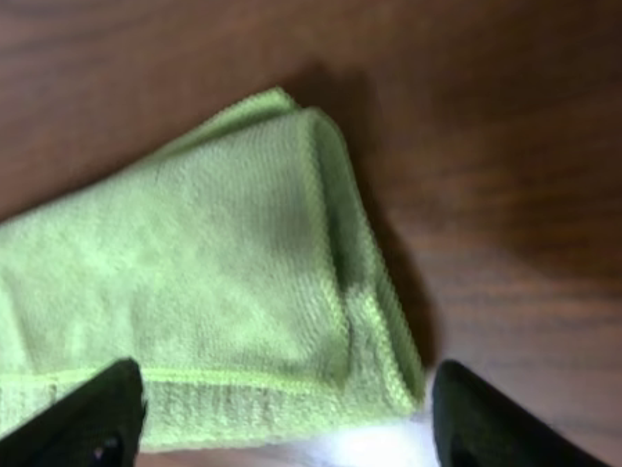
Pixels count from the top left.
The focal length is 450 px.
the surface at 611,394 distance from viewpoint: 12.0 cm
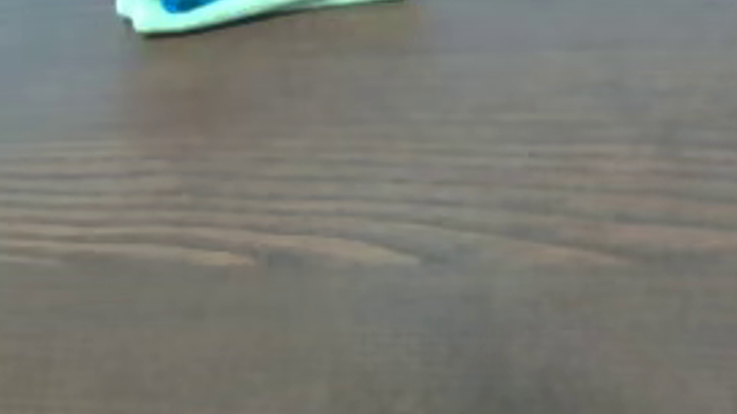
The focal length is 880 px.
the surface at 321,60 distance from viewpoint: 43.4 cm
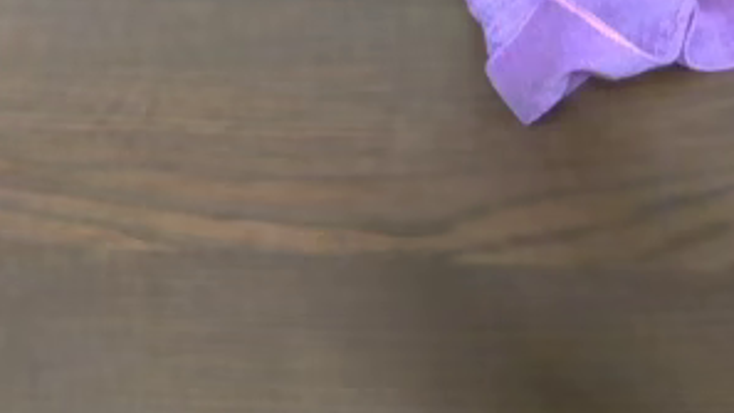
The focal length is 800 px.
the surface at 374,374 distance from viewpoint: 37.7 cm
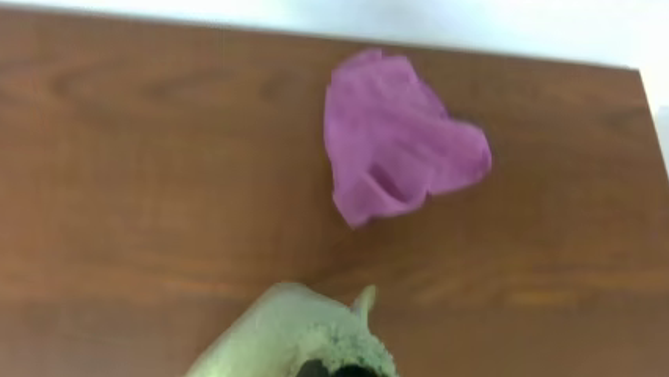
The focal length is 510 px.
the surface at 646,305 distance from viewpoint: 63.0 cm
